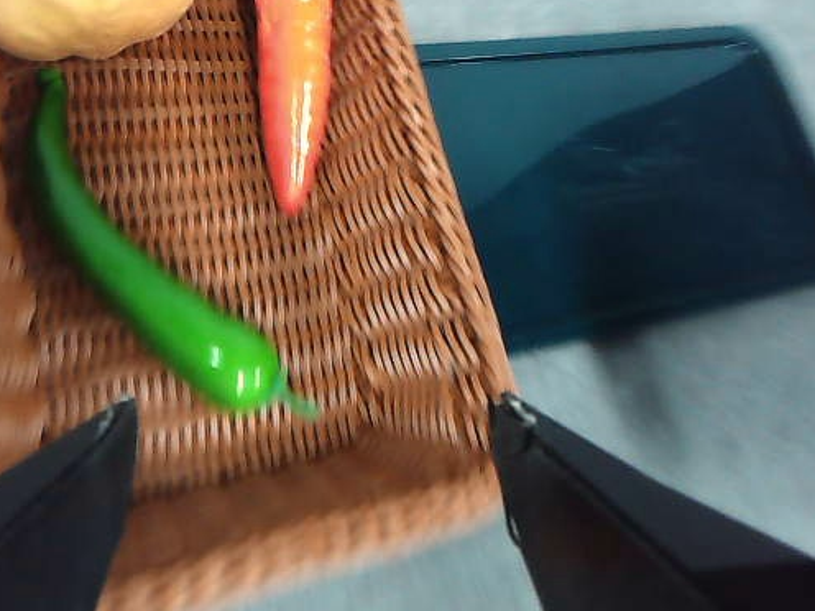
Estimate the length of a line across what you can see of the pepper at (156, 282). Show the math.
Physical size ≈ 14.2 cm
Endpoints: (33, 125), (256, 409)
Size in the image = √((256 - 33)² + (409 - 125)²) = 361 px
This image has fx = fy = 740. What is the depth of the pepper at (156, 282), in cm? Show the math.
Distance from the camera = focal length × physical size / size in the image = 740 × 14.2 / 361 = 29.1 cm
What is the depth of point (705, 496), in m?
0.358
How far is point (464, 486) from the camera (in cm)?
25.9
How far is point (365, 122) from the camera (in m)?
0.324
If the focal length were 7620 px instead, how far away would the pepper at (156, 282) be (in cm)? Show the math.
Distance from the camera = focal length × physical size / size in the image = 7620 × 14.2 / 361 = 299.7 cm
